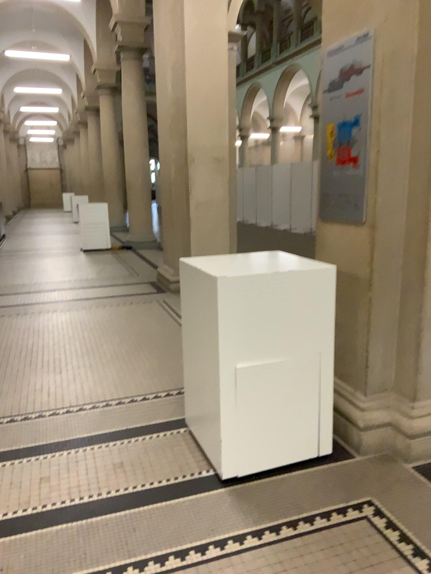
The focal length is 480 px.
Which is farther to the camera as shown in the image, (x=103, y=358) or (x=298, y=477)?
(x=103, y=358)

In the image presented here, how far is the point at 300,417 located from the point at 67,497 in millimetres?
1148

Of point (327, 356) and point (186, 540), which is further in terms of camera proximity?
point (327, 356)

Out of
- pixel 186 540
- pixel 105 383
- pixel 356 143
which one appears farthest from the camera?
pixel 105 383

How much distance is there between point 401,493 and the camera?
2148 mm

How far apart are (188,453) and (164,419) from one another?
428mm

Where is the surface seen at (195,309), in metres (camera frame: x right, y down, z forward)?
(-0.10, 0.12, 2.33)

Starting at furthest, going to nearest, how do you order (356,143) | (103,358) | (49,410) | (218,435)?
(103,358), (49,410), (356,143), (218,435)

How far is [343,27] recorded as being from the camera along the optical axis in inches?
96.1

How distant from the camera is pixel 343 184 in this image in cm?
253

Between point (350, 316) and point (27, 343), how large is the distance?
9.52 ft

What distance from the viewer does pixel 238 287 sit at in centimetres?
209

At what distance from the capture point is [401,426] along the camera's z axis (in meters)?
2.42

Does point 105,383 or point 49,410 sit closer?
point 49,410

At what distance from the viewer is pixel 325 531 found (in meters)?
1.93

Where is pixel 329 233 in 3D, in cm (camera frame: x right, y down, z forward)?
(64, -29, 269)

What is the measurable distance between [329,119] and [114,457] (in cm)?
211

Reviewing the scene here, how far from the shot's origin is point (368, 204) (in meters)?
2.34

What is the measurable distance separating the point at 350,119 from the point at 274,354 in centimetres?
126

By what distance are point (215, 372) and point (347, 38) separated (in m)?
1.78

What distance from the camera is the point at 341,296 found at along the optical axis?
106 inches

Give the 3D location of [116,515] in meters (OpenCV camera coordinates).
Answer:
(-0.43, 0.99, 2.05)

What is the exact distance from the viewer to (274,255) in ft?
7.43
